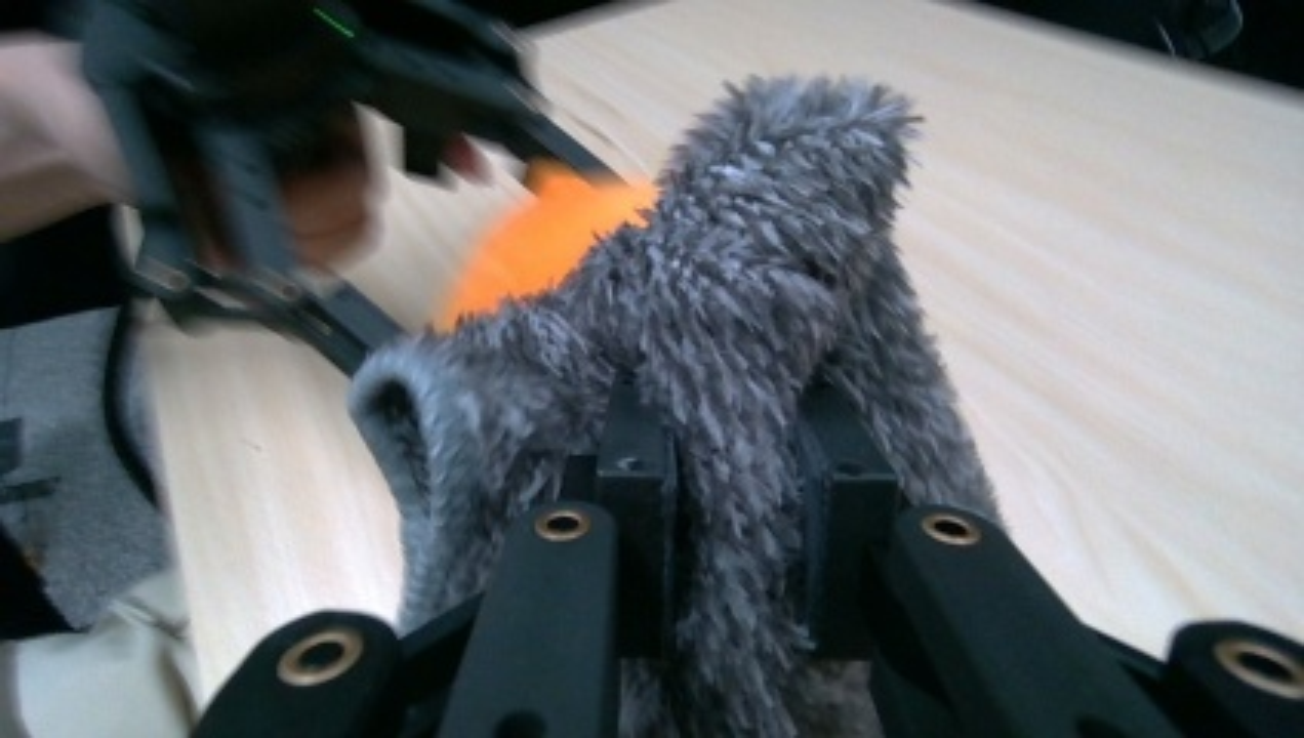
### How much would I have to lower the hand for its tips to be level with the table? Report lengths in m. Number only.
0.105

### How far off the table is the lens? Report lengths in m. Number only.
0.191

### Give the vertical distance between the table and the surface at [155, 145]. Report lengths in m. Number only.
0.122

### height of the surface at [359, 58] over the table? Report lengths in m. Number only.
0.126

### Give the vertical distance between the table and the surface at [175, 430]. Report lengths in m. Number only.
0.000

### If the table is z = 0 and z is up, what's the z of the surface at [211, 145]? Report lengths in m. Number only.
0.119

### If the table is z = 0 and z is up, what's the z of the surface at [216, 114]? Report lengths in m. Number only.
0.124

